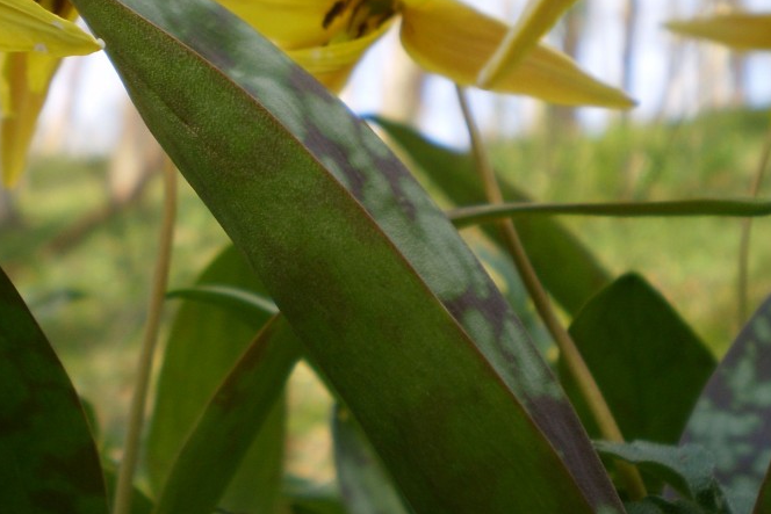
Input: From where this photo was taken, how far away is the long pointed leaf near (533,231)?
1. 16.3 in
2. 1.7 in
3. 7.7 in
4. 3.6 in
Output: 3
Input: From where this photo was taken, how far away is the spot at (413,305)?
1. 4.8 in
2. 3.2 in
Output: 1
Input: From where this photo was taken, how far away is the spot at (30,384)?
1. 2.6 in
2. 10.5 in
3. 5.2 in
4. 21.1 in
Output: 3
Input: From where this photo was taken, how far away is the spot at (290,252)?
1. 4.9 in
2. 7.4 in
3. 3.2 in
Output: 1
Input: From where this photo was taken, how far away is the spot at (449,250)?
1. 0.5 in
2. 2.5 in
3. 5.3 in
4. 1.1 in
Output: 3
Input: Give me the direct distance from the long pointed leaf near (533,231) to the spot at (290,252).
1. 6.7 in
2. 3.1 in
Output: 2
